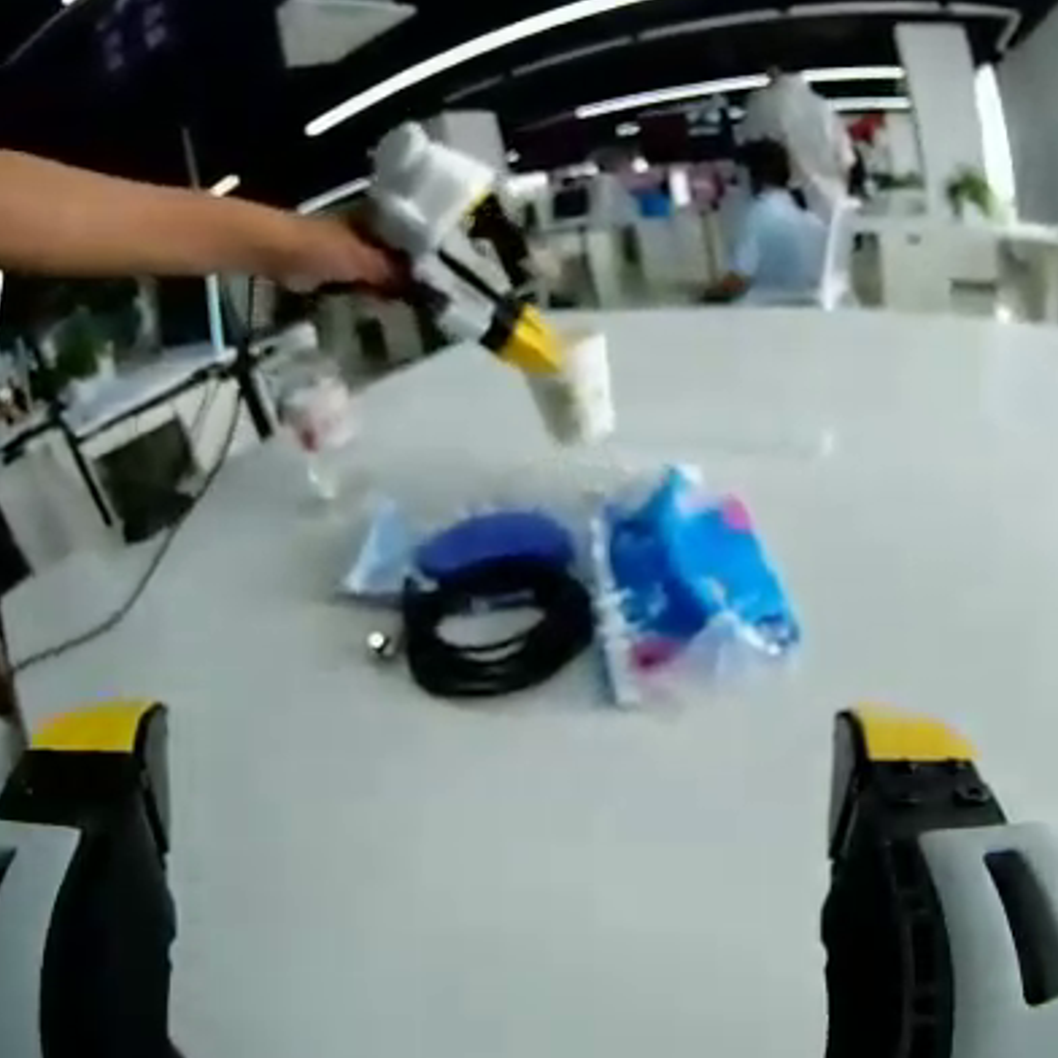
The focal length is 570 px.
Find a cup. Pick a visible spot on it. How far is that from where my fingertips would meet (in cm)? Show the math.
Where the fingertips would meet: pixel (538, 695), depth: about 12.8 cm
Cup: pixel (576, 398), depth: about 42.6 cm
Ahead = object depth - fingertip depth = 42.6 - 12.8 = 29.8 cm
Right of the fingertips: about 5.3 cm
Down from the fingertips: about -10.4 cm
Total distance = sqrt(ahead^2 + right^2 + down^2) = sqrt(29.8^2 + 5.3^2 + (-10.4)^2) = 32.0 cm
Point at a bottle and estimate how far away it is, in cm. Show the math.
Location: (317, 414)
Edge pixels: (285, 425), (350, 397)
Apparent size = sqrt((350 - 285)^2 + (425 - 397)^2) = 71 px
True size: about 6.7 cm
Distance from the camera = focal length * true size / apparent size = 570 * 6.7 / 71 = 53.8 cm
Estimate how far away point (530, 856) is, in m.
0.19
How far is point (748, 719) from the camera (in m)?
0.23
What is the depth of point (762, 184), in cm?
190.3
